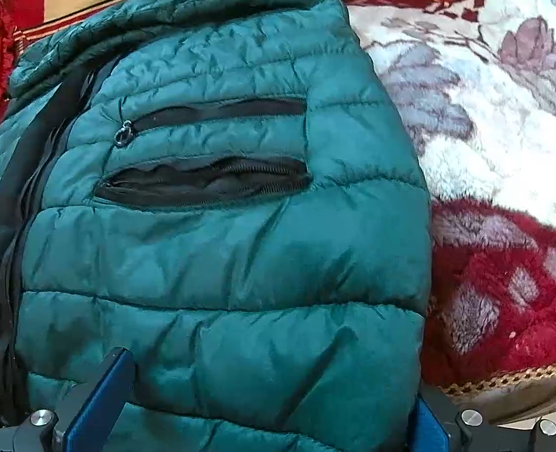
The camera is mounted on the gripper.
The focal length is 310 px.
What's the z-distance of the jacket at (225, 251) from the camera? 4.4 inches
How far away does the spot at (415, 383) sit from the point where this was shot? 3.1 inches
